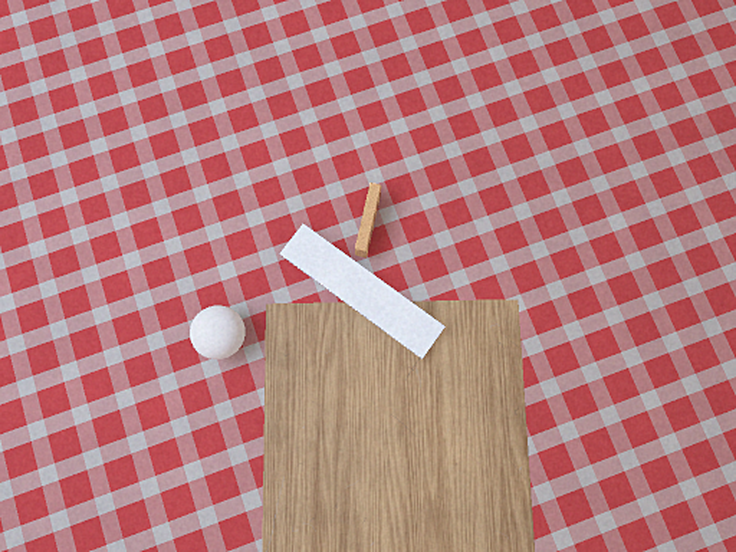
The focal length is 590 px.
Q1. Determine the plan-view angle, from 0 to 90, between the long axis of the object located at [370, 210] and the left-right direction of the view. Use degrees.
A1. around 77 degrees

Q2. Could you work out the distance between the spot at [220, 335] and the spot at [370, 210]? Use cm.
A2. around 15 centimetres

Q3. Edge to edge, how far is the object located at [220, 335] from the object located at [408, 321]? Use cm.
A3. around 6 centimetres

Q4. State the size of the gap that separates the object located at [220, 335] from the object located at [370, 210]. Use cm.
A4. around 11 centimetres

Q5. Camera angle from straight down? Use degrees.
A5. around 11 degrees

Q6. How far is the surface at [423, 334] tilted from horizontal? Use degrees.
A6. around 0 degrees

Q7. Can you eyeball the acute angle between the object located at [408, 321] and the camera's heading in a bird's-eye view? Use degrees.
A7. around 53 degrees

